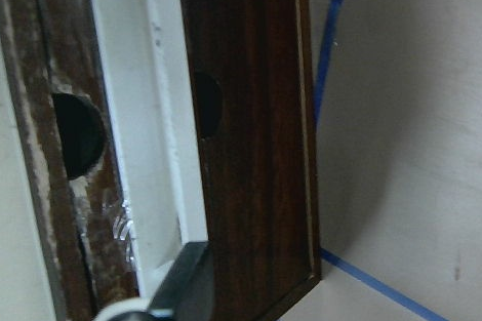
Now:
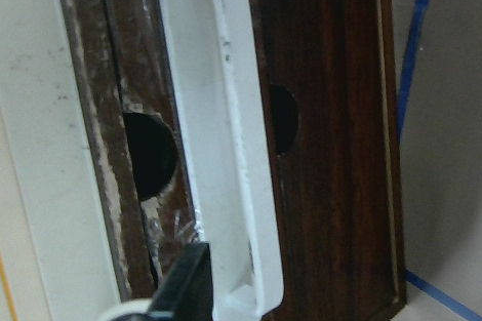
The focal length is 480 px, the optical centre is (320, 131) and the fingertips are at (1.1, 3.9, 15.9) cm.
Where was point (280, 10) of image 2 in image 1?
[204, 0]
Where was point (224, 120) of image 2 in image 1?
[152, 103]
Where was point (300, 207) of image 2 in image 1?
[224, 188]
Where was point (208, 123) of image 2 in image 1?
[137, 106]
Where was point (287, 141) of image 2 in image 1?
[212, 125]
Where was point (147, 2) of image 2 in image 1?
out of view
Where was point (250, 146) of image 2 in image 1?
[179, 127]
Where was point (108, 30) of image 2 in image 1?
[37, 11]
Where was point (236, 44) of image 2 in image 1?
[166, 30]
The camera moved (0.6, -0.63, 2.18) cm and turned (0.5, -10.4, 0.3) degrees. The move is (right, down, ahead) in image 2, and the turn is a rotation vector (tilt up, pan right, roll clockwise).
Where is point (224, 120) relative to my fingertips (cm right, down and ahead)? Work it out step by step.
In image 1: (152, 103)
Lens distortion: small
With the camera's turn undone = (152, 103) rotated by (-0.5, 10.4, -0.3) degrees = (245, 109)
Parallax in x = 245 - 224 = 21 px
Pixels from centre = 245 - 320 = -75 px
Depth = (focal length * move right - pixels from centre * move ahead) / parallax = (480 * 0.6 - (-75) * 2.18) / 21 = (288 - (-163.5)) / 21 = 451.5 / 21 = 21.5 cm
Right of the camera = (x - centre x) * depth / focal length = (224 - 320) * 21.5 / 480 = -4.3 cm
Down from the camera = (y - centre y) * depth / focal length = (120 - 131) * 21.5 / 480 = -0.5 cm
Offset = (right, down, depth) - fingertips = (-4.3, -0.5, 21.5) - (1.1, 3.9, 15.9) = (-5.4, -4.4, 5.6) cm
Between the fingers? no
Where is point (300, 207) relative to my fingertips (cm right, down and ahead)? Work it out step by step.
In image 1: (224, 188)
Lens distortion: small
With the camera's turn undone = (224, 188) rotated by (-0.5, 10.4, -0.3) degrees = (313, 191)
Parallax in y = 191 - 207 = -16 px
Pixels from centre = 191 - 131 = 60 px
Depth = (focal length * move down - pixels from centre * move ahead) / parallax = (480 * (-0.63) - 60 * 2.18) / (-16) = (-302.4 - 130.8) / (-16) = -433.2 / (-16) = 27.1 cm
Right of the camera = (x - centre x) * depth / focal length = (300 - 320) * 27.1 / 480 = -1.1 cm
Down from the camera = (y - centre y) * depth / focal length = (207 - 131) * 27.1 / 480 = 4.3 cm
Offset = (right, down, depth) - fingertips = (-1.1, 4.3, 27.1) - (1.1, 3.9, 15.9) = (-2.2, 0.4, 11.2) cm
Between the fingers? no
